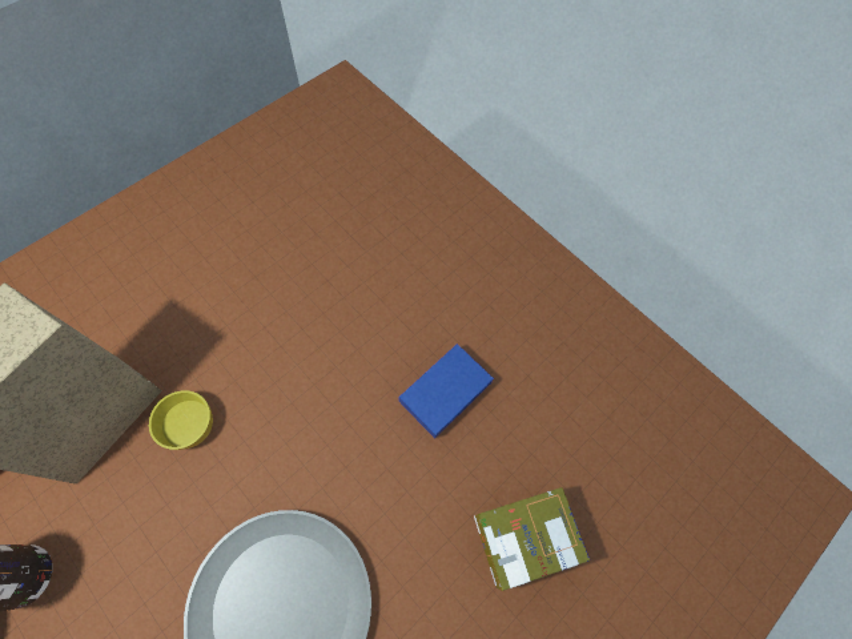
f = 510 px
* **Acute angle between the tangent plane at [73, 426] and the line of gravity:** 0 degrees
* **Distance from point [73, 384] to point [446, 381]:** 33.9 centimetres
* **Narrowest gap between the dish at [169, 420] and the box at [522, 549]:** 28.0 centimetres
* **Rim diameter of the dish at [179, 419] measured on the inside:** 5.5 centimetres
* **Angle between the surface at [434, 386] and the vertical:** 90 degrees
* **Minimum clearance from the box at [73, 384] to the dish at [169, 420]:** 1.9 centimetres
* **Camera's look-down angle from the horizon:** 66 degrees
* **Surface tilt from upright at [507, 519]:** 90 degrees
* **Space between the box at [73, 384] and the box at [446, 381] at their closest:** 25.4 centimetres
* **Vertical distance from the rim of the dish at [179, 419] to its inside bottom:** 1.9 centimetres
